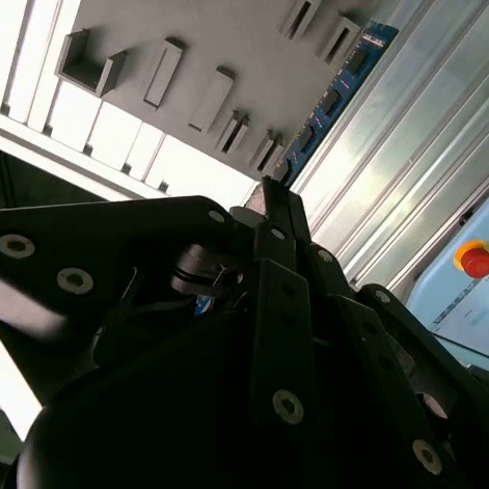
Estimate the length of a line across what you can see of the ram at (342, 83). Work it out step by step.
True size ≈ 6.1 cm
Edge pixels: (288, 163), (383, 25)
Size in pixels = √((383 - 288)² + (163 - 25)²) = 168 px
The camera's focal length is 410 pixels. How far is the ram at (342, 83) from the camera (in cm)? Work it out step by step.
Depth = focal length × true size / size in pixels = 410 × 6.1 / 168 = 14.9 cm
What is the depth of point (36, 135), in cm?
38.9
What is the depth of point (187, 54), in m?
0.34
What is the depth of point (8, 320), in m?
0.07
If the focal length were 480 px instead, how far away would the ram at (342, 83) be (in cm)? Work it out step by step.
Depth = focal length × true size / size in pixels = 480 × 6.1 / 168 = 17.4 cm
